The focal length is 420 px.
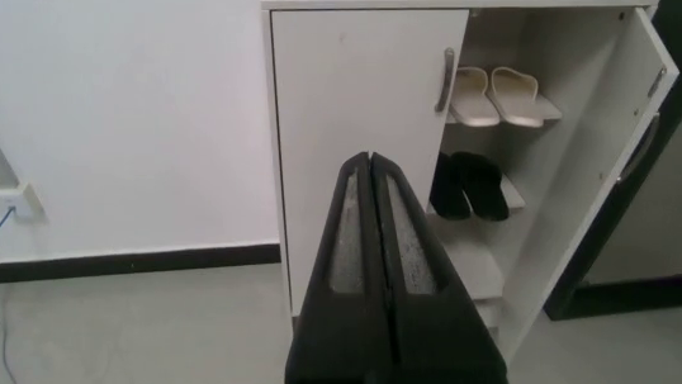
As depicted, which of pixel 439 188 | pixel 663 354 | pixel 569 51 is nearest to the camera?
pixel 569 51

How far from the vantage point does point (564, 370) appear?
0.908 m

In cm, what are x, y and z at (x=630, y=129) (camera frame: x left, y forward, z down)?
(-38.3, 55.3, -8.2)

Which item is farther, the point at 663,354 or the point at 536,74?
the point at 663,354

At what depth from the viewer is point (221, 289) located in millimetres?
1006

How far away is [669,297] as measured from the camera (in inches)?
40.36

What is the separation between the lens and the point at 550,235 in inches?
28.69

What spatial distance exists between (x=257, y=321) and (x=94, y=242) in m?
0.418

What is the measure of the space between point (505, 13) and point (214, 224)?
0.743 metres

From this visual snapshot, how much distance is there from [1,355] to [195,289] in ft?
1.334

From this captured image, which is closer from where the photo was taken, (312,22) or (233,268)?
(312,22)

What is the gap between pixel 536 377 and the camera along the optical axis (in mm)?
896

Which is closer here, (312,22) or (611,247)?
(312,22)

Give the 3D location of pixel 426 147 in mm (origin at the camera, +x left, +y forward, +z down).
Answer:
(-119, 585, -62)

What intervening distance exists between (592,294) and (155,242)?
1003 mm

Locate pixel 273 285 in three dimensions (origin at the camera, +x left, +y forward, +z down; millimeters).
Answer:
(166, 1020, 229)

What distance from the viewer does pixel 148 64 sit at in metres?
0.716

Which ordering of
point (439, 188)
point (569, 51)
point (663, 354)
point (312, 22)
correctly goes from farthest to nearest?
point (663, 354), point (439, 188), point (569, 51), point (312, 22)

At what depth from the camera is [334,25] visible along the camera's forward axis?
45.4cm

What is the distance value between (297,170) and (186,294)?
0.587 m

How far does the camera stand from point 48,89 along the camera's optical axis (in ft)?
2.355

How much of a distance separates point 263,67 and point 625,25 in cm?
54.8

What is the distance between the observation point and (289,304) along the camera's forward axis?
2.506 ft
